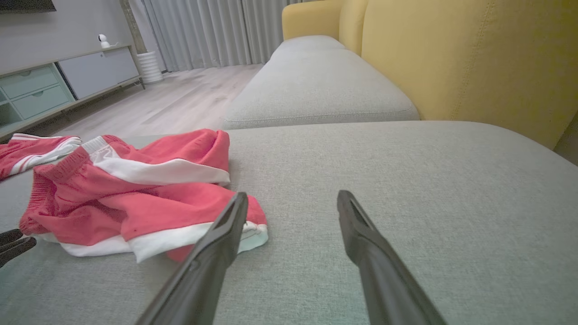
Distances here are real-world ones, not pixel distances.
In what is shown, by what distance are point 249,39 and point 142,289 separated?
3841 mm

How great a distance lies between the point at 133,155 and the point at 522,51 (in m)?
0.67

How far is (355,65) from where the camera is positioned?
2.935 feet

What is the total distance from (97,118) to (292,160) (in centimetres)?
240.5

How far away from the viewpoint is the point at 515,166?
26.9 centimetres

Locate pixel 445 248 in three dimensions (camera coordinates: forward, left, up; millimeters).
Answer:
(185, -132, -57)

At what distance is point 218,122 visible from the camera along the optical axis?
1.54m

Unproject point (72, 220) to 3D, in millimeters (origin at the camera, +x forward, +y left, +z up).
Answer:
(214, 217, -40)

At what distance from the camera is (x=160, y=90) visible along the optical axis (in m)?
2.56

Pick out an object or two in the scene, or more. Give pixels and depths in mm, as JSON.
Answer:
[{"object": "yellow backrest", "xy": [452, 58], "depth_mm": 475}, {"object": "low cabinet", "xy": [67, 77], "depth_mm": 1778}]

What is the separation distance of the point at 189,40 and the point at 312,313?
4197 millimetres

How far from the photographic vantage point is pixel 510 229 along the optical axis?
7.61 inches

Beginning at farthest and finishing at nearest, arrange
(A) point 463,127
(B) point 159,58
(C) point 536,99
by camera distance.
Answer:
(B) point 159,58 > (C) point 536,99 > (A) point 463,127

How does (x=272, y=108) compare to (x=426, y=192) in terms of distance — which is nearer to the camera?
(x=426, y=192)

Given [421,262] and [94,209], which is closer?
[421,262]

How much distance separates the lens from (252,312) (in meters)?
0.16

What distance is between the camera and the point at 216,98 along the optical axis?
80.39 inches

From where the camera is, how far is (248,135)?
39.9cm
